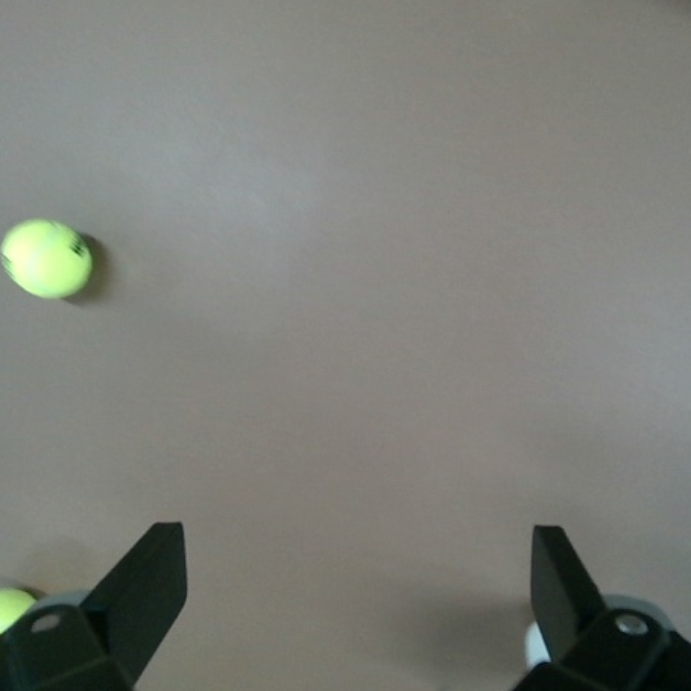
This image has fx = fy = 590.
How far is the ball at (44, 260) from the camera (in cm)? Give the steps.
True size ≈ 6.7 cm
Edges: (29, 292), (63, 224)
Size in pixels = √((63 - 29)² + (292 - 224)²) = 76 px
Distance = focal length · true size / size in pixels = 590 · 6.7 / 76 = 52.0 cm
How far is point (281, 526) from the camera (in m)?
0.558
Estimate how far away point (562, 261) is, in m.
0.522
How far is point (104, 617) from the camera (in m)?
0.114
